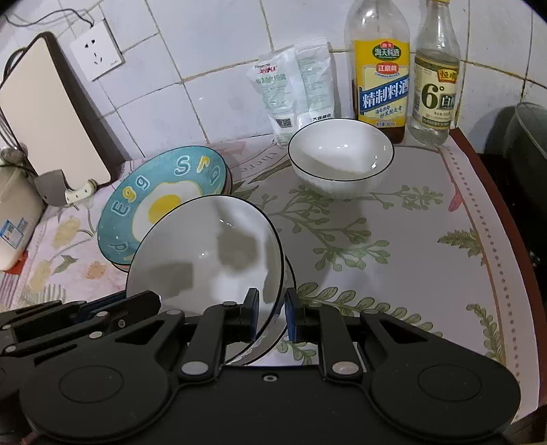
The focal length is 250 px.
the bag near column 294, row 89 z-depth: 301 mm.
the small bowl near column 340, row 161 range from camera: 305 mm.
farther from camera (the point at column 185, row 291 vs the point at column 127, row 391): The point at column 185, row 291.
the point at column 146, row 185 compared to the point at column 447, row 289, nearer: The point at column 447, row 289.
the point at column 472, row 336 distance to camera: 170 mm.
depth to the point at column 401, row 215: 263 mm.
